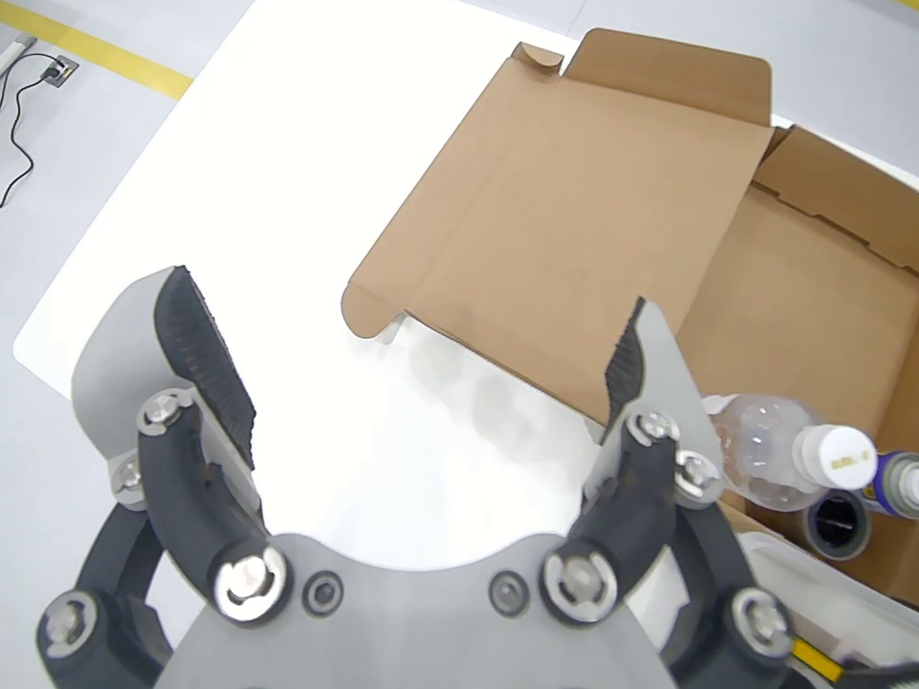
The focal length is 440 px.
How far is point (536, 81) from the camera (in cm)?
46.7
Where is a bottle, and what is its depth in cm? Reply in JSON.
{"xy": [784, 457], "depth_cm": 22.3}
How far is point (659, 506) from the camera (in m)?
0.07
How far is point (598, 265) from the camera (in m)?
0.37
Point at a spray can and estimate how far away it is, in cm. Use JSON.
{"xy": [893, 487], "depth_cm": 26.6}
